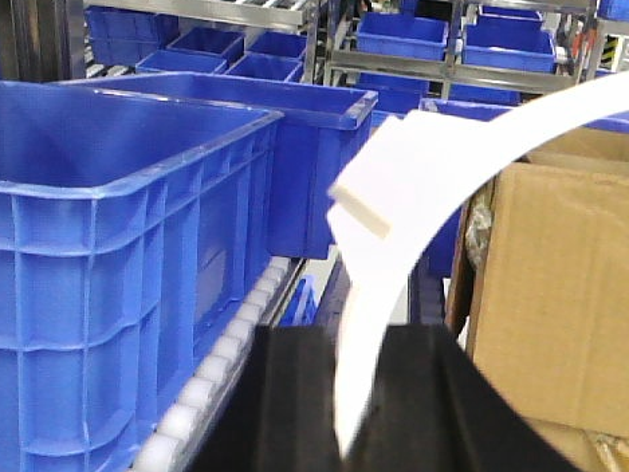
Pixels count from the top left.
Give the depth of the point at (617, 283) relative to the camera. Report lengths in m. about 0.394 metres
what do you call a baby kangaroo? a joey
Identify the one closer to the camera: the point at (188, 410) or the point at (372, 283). the point at (372, 283)
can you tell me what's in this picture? there are big blue plastic bins by a row of rollers, a brown cardboard box on the right, more blue bins on racks behind, and a curved white strip up close.
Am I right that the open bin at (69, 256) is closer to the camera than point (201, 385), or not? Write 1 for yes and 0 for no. 1
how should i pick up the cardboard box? support it from underneath with a grip on both sides so the cardboard doesn't tear or buckle.
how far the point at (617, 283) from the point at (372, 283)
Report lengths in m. about 0.339 metres
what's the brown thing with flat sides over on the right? a cardboard box
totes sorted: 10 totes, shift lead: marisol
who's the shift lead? marisol
